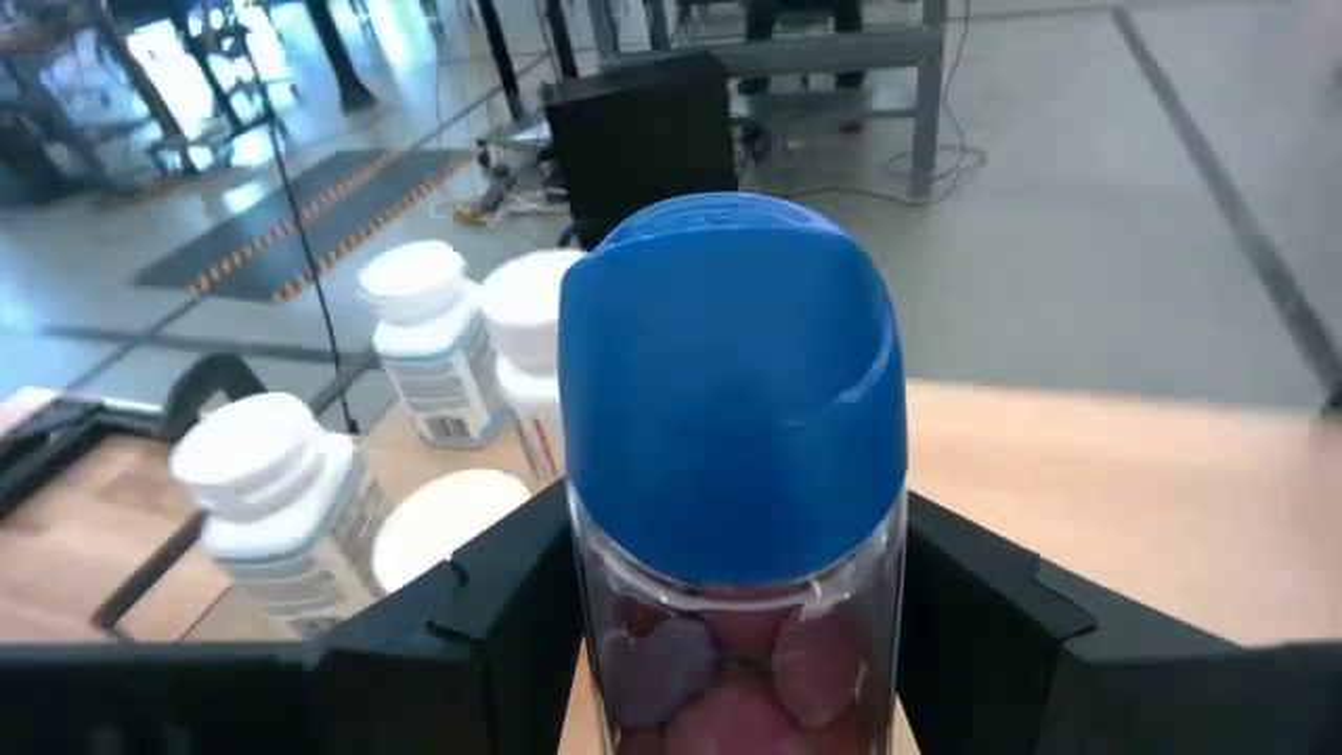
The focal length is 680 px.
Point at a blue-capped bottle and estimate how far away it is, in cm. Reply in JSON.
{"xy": [734, 365], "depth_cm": 7.1}
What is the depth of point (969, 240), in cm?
227.2
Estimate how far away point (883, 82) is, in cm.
324.9
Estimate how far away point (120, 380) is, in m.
2.461
